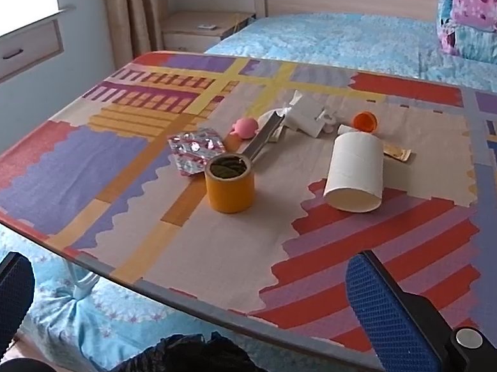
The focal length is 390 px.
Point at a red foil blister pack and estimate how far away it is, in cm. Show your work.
Location: (195, 148)
Edge pixels: (170, 158), (224, 146)
Size in pixels = √((224 - 170)² + (158 - 146)²) = 55 px
Actual size ≈ 6.4 cm
Depth = focal length · actual size / size in pixels = 390 · 6.4 / 55 = 45.4 cm
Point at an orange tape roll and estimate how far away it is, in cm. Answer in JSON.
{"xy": [230, 183], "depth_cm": 36.0}
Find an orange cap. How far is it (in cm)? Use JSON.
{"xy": [364, 120], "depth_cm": 44.7}
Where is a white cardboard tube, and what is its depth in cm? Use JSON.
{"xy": [355, 171], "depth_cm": 36.0}
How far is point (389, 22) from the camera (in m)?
1.738
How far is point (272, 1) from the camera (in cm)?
211.2
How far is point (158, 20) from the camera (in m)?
2.101
